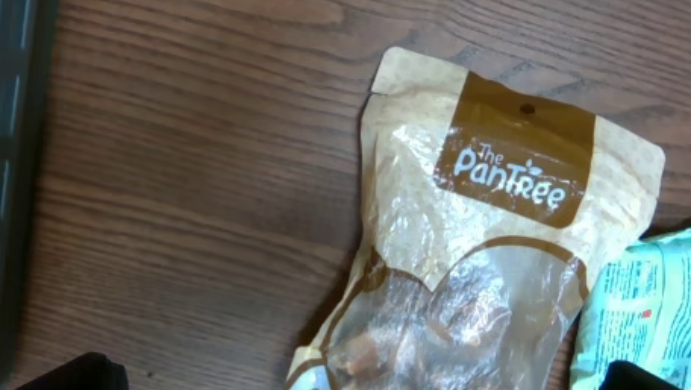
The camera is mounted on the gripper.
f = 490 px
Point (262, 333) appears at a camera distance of 273 millimeters.
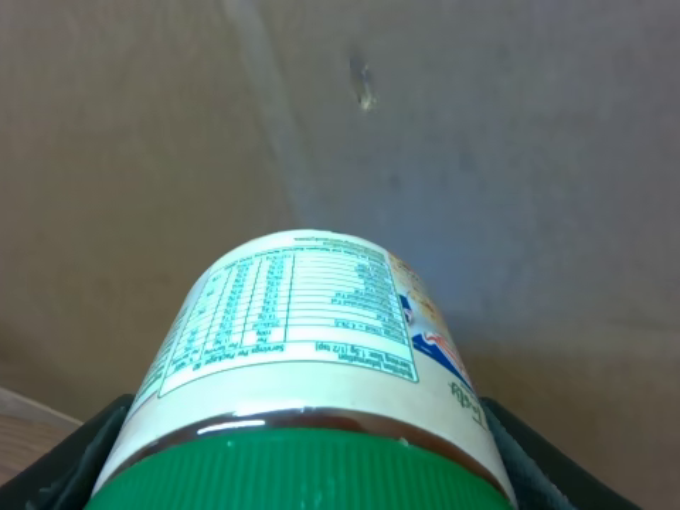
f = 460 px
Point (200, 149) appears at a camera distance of 203 millimeters.
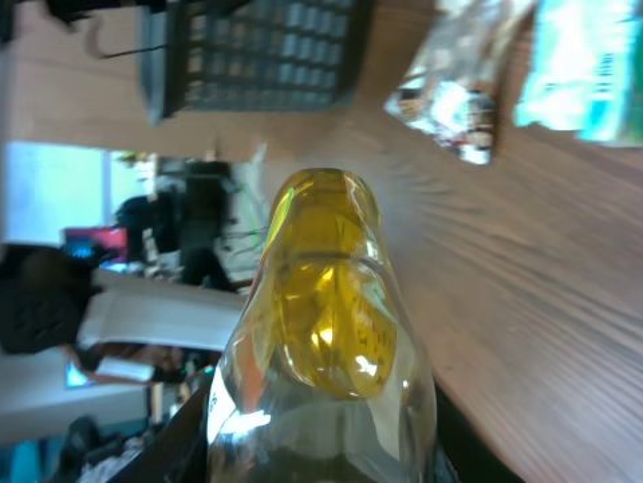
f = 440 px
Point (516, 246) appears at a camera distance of 398 millimeters.
